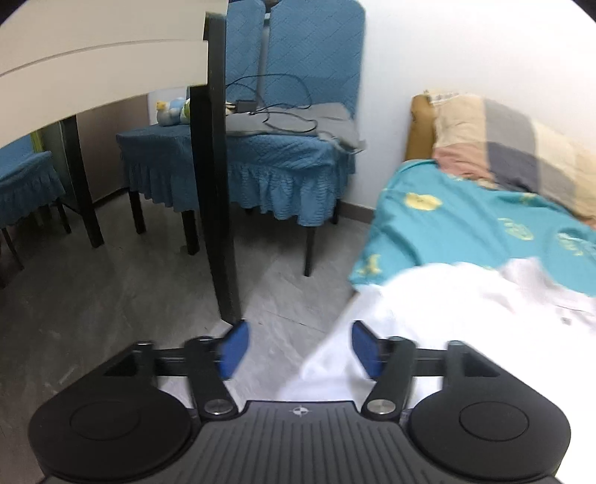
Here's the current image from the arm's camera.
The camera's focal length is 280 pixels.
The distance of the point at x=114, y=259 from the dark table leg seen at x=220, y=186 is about 704 mm.
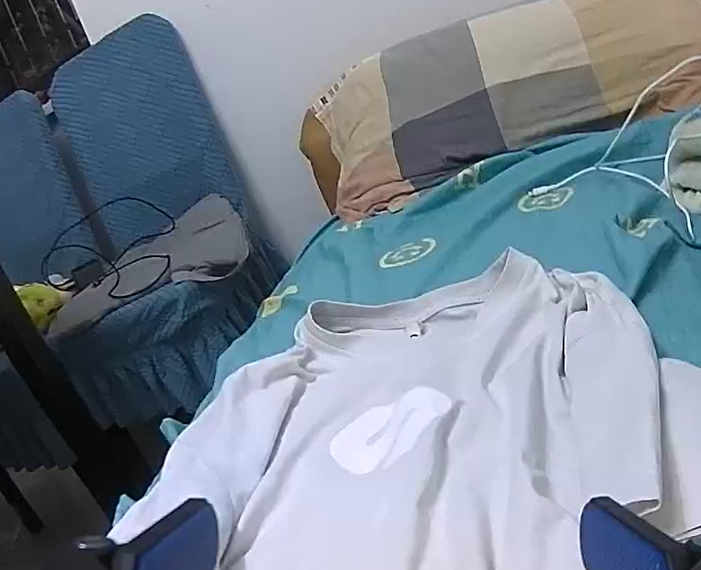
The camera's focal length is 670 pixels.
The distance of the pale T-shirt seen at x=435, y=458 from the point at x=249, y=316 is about 887 mm.
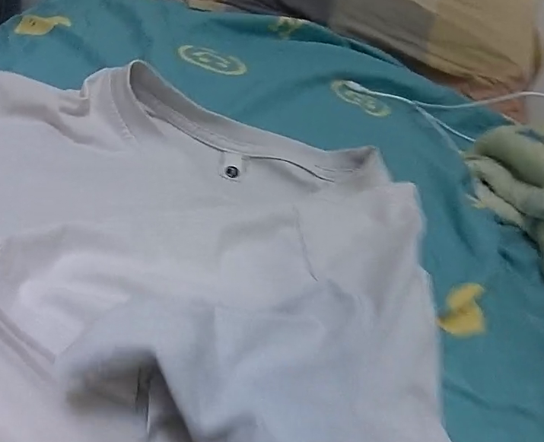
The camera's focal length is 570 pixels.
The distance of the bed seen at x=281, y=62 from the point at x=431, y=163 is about 210 mm.
